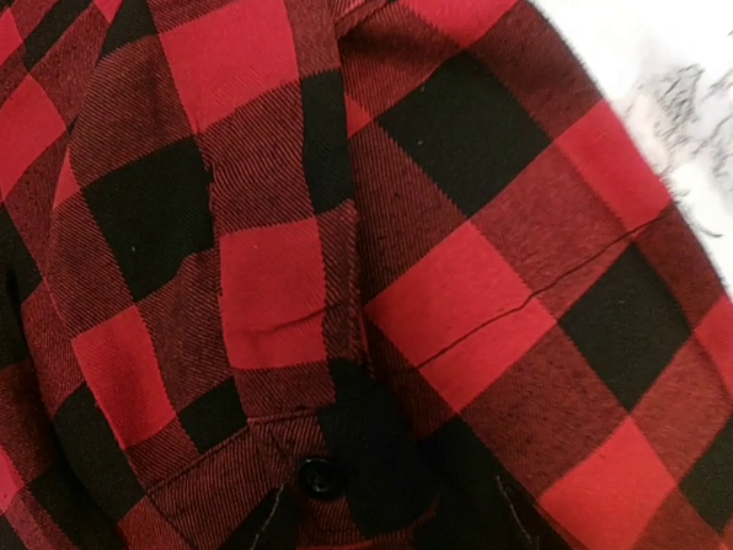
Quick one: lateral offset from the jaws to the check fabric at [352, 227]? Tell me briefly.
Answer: Around 0.009 m to the left.
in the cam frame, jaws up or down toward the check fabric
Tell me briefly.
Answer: Up, in its own frame.
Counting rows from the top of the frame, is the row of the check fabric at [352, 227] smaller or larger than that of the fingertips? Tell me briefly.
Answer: The row number is smaller for the check fabric at [352, 227].
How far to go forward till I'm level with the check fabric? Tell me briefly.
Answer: Estimated 0.029 m.
